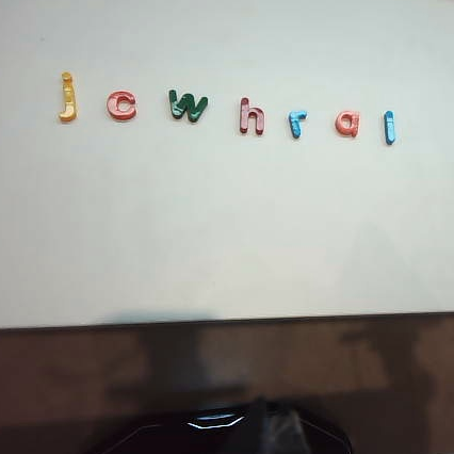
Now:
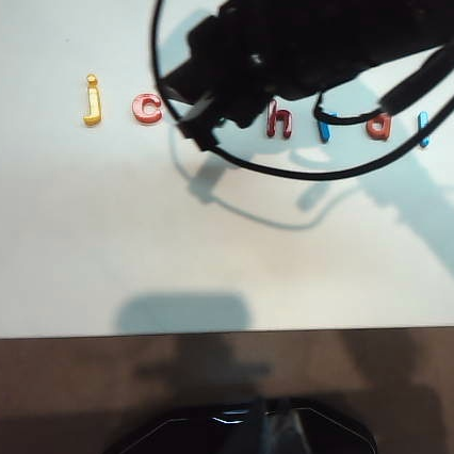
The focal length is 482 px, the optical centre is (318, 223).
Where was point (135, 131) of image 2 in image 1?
[110, 128]
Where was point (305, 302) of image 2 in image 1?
[278, 292]
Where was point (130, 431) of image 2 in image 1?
[103, 439]
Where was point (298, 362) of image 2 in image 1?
[274, 366]
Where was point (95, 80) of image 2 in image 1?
[70, 78]
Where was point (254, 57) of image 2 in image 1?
moved
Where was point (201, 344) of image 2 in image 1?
[176, 350]
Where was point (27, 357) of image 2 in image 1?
out of view
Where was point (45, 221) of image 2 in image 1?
[19, 215]
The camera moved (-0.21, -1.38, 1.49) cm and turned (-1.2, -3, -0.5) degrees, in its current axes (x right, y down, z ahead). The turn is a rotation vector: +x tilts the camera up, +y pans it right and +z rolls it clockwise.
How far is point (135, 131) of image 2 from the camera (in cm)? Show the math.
Same point in image 1: (110, 128)
Lens distortion: small
Without the rotation = (110, 128) rotated by (1.2, 3, 0.5) degrees = (139, 118)
Disparity in y = 118 - 131 = -13 px
Pixels from centre = 118 - 223 = -105 px
Depth = (focal length * move down - pixels from centre * move ahead) / disparity = (482 * (-1.38) - (-105) * 1.49) / (-13) = (-665.16 - (-156.45)) / (-13) = -508.71 / (-13) = 39.1 cm
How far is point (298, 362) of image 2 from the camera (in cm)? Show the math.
Same point in image 1: (274, 366)
Lens distortion: small
Without the rotation = (274, 366) rotated by (1.2, 3, 0.5) degrees = (298, 354)
Disparity in y = 354 - 362 = -8 px, too small to triangulate
Depth by eye ≈ 111.6 cm
